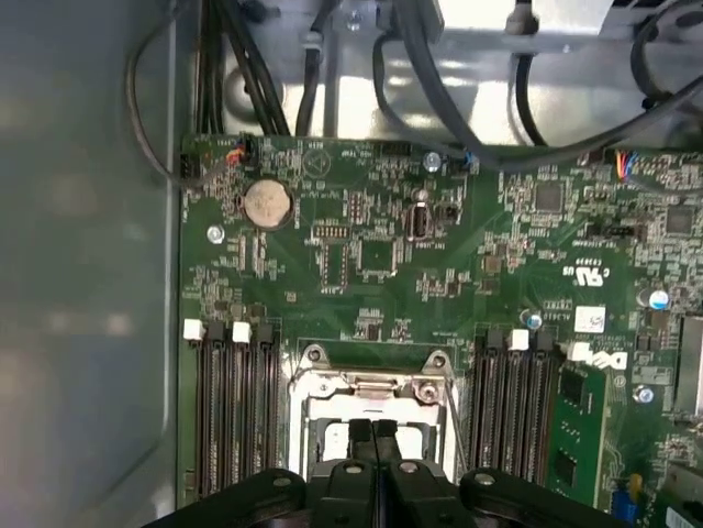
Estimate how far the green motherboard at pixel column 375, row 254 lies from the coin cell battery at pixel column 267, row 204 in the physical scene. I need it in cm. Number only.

5.2

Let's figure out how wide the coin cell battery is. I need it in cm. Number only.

2.0

